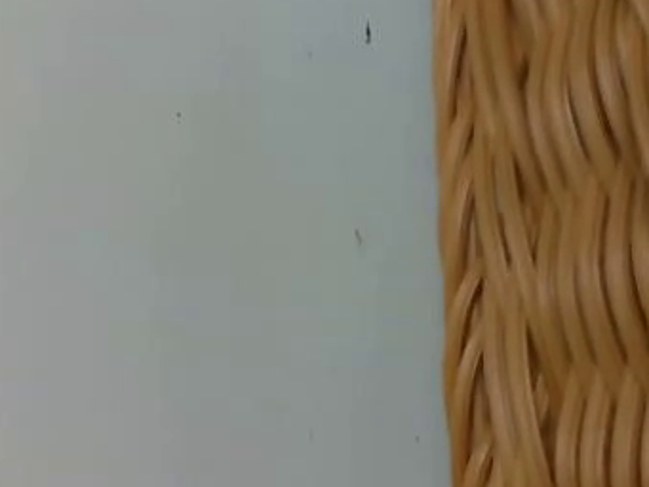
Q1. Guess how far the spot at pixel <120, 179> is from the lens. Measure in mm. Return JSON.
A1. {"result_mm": 269}

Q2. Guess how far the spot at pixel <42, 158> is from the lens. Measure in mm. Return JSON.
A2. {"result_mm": 260}

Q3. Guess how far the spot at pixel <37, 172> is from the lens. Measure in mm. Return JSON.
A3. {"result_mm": 259}

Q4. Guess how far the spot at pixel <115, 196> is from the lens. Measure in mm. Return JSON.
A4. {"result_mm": 267}

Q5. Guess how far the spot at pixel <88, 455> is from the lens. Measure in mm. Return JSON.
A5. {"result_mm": 251}

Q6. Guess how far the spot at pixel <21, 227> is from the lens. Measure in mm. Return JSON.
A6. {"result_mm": 254}

